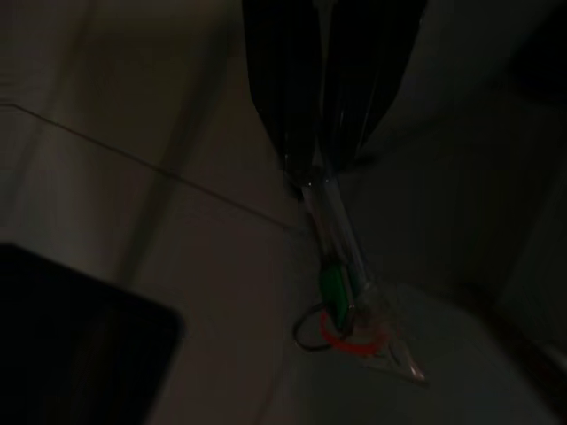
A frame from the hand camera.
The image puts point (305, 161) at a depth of 9 cm.
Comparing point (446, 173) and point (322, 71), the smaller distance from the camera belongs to point (322, 71).
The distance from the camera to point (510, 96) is 80 cm.
